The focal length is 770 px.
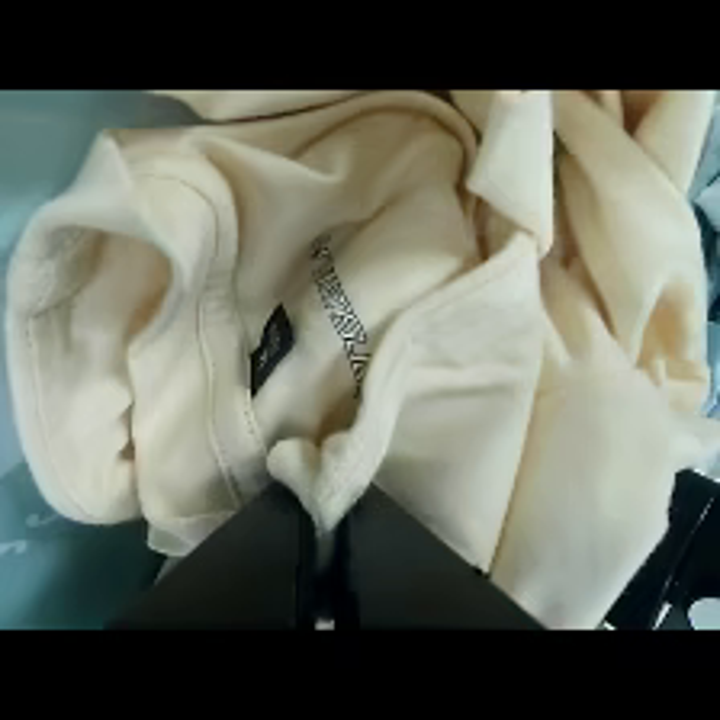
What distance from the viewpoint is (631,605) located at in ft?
1.68

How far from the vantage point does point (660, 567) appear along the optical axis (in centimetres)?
49.9

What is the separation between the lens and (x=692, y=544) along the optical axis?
49.0 cm

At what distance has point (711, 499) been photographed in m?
0.49
